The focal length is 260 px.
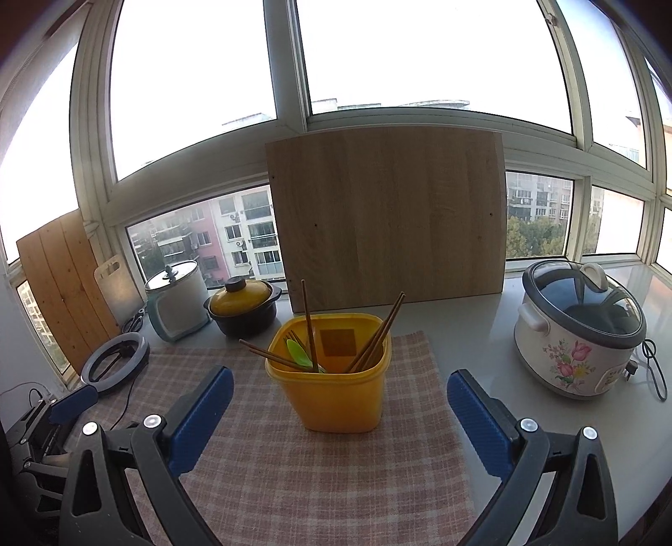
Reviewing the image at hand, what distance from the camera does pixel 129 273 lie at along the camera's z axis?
692mm

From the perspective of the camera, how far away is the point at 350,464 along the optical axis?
0.287 metres

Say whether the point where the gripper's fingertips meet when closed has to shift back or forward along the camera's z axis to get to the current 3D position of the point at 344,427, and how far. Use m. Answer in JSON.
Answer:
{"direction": "forward", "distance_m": 0.191}

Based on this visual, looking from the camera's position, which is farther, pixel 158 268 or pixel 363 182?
pixel 158 268

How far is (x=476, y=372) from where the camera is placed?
0.389 metres

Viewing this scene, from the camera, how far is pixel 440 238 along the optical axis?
54.8 centimetres

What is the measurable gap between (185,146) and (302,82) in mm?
349

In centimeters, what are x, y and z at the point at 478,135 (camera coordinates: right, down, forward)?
(32.0, -35.8, 44.7)

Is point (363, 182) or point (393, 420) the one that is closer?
point (393, 420)

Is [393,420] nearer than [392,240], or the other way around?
[393,420]

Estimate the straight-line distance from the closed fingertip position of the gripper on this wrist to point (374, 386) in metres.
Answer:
0.159

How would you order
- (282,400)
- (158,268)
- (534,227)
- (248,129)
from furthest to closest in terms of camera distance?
(158,268)
(534,227)
(248,129)
(282,400)

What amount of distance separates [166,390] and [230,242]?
1.504ft

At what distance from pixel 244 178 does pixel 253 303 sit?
11.86 inches

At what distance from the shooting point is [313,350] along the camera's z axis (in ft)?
1.036

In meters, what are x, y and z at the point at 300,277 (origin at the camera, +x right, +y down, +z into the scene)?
(-0.090, -0.034, 0.602)

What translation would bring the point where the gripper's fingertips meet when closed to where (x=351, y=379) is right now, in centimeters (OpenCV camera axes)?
(1.2, 5.2, 12.2)

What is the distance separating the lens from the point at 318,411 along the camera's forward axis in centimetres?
29.8

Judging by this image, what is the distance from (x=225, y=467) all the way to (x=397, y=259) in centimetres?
53.0

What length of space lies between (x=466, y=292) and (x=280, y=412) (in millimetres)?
507

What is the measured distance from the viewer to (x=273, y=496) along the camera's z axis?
0.817 ft

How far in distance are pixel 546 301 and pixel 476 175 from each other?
0.342m

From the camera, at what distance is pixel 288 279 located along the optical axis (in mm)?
604

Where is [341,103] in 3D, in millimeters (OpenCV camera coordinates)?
(8, -469, 517)

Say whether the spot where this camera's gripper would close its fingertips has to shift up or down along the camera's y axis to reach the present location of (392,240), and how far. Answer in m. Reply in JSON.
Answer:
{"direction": "up", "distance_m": 0.153}

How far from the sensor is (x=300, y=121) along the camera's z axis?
484 millimetres

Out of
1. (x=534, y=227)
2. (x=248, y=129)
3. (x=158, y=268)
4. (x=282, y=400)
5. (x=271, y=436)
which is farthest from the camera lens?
(x=158, y=268)
